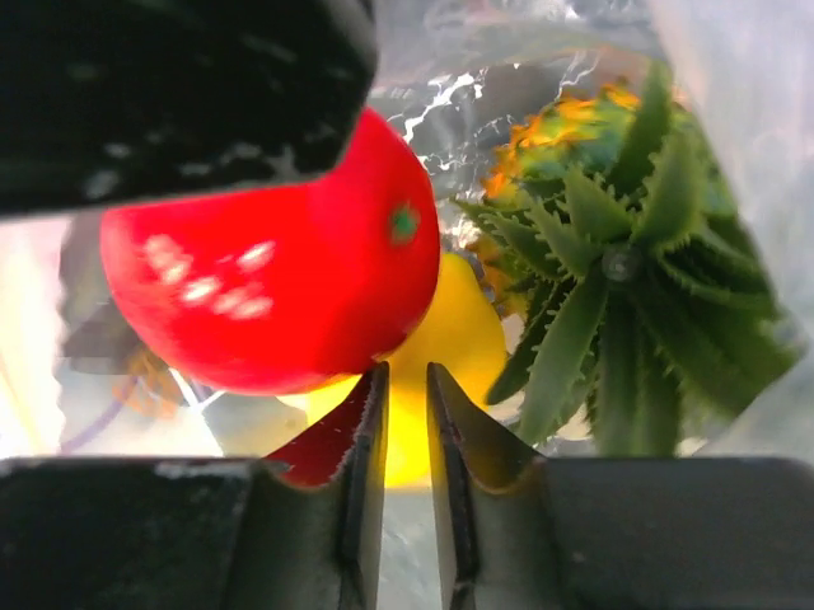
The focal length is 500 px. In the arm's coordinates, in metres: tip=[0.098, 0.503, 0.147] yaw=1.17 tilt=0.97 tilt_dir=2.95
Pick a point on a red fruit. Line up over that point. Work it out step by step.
Red fruit: at (267, 291)
Where the gripper would land: (479, 361)
Error right in the image ≈ -0.014 m
Error up in the image ≈ 0.021 m
Image right, in the arm's axes = (cos(yaw), sin(yaw)) = (cos(1.17), sin(1.17)) = (0.390, 0.921)
Image up, in the arm's axes = (-sin(yaw), cos(yaw)) = (-0.921, 0.390)
Move = error right × image right + error up × image up = -0.014 × (0.390, 0.921) + 0.021 × (-0.921, 0.390) = (-0.025, -0.005) m
Goal = tip + move = (0.098, 0.503) + (-0.025, -0.005) = (0.073, 0.498) m
Length of the move = √((-0.025)² + (-0.005)²) = 0.025 m
Lined up already (within 0.02 m)? 0.025 ≥ 0.02, so no
